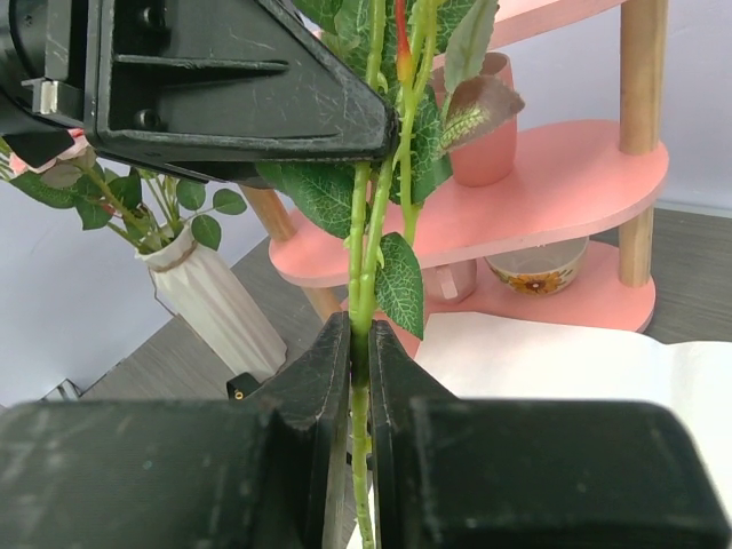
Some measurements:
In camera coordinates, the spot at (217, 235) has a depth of 51.6 cm.
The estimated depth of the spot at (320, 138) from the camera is 12.2 cm.
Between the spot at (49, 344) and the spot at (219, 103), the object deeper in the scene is the spot at (49, 344).
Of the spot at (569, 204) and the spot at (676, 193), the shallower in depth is the spot at (569, 204).
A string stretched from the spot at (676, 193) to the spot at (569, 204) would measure 34.3 cm.
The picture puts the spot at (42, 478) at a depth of 3.0 cm.
